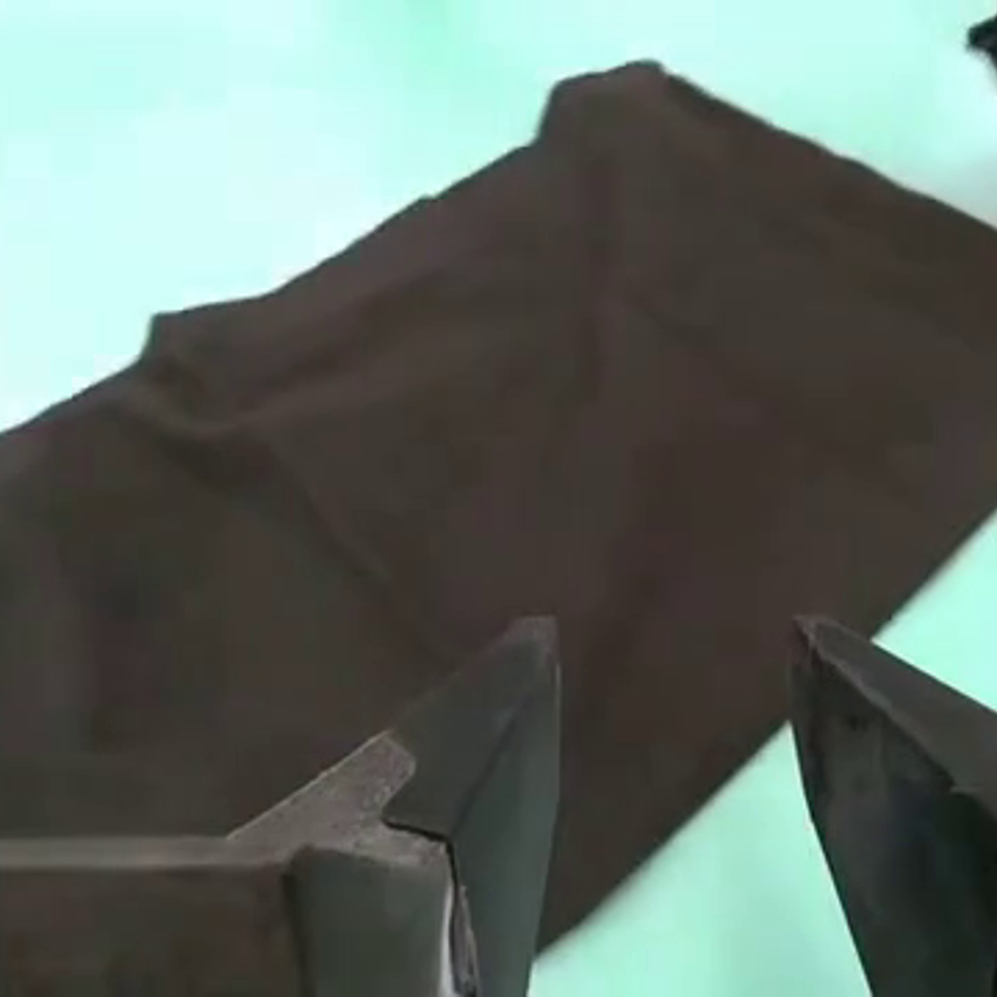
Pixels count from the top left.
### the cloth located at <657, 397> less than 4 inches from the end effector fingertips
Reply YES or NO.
NO

